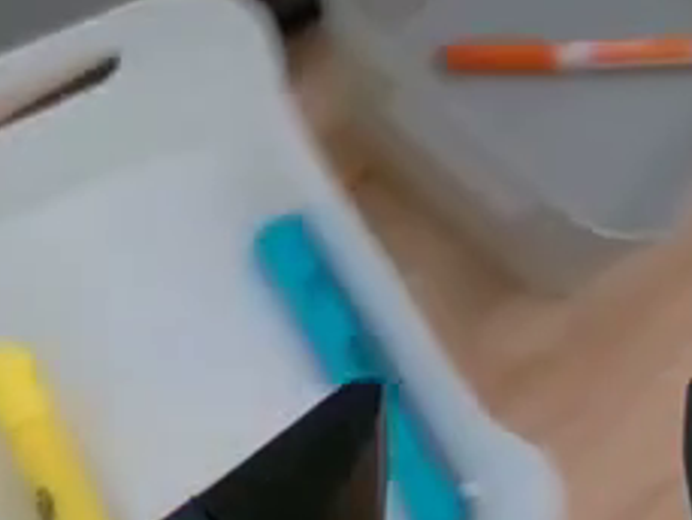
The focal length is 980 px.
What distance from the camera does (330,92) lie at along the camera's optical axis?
14.84 inches

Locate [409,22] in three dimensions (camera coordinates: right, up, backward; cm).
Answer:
(2.6, 9.4, -38.7)

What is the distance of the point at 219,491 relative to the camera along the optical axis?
79 mm

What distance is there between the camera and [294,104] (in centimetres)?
37.7

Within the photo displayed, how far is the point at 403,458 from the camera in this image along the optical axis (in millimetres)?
314

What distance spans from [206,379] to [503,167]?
0.122 m

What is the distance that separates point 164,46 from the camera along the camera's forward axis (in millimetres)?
308

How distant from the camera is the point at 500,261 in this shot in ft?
1.150

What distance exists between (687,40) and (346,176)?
0.502 ft

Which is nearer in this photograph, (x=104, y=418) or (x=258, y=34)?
(x=258, y=34)

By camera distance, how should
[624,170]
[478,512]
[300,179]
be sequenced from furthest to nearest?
[624,170], [300,179], [478,512]

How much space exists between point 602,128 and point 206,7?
167mm

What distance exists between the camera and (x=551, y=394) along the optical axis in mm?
344

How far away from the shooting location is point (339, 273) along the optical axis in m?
0.325

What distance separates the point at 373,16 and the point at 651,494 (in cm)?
19.9

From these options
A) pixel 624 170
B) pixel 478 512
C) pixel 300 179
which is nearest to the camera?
pixel 478 512

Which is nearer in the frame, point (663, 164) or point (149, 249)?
point (149, 249)

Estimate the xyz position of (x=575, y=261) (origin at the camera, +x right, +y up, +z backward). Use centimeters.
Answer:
(7.6, 0.0, -31.5)

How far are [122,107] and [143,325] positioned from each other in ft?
0.237

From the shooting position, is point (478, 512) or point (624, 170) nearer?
point (478, 512)

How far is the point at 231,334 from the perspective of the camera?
0.338 meters

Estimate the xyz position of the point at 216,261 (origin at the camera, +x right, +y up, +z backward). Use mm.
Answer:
(-44, 0, -346)

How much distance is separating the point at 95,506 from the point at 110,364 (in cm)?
4.9
